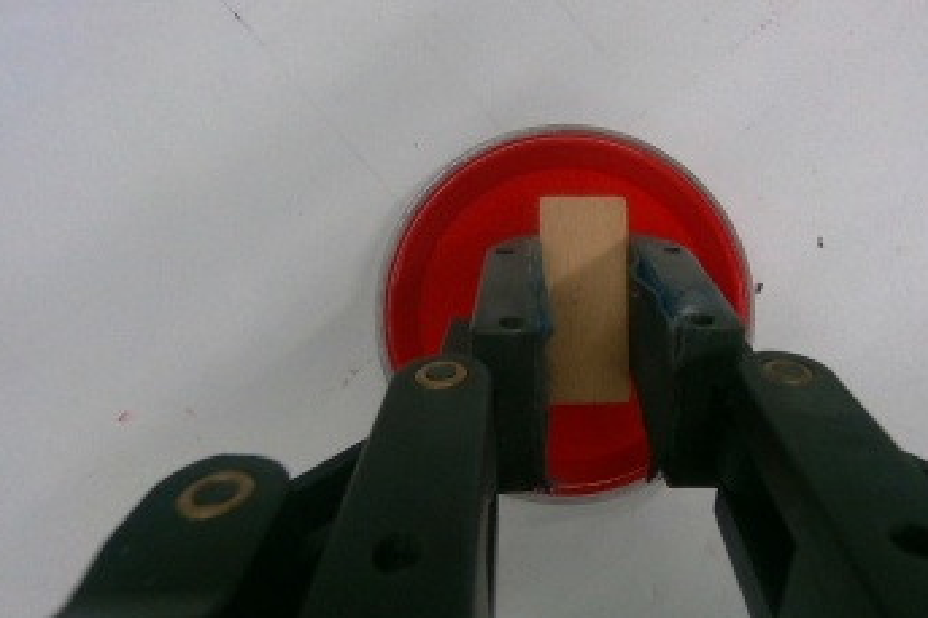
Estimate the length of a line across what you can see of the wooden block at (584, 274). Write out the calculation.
True size ≈ 3.6 cm
Opposite edges: (584, 198), (584, 400)
Size in the image = 400 - 198 = 202 px
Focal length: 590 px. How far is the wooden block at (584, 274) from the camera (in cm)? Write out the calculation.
Depth = focal length * true size / size in the image = 590 * 3.6 / 202 = 10.5 cm
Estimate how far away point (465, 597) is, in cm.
4.7
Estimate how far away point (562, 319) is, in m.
0.105
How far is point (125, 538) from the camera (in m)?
0.054
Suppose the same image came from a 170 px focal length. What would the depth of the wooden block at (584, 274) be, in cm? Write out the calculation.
Depth = focal length * true size / size in the image = 170 * 3.6 / 202 = 3.0 cm
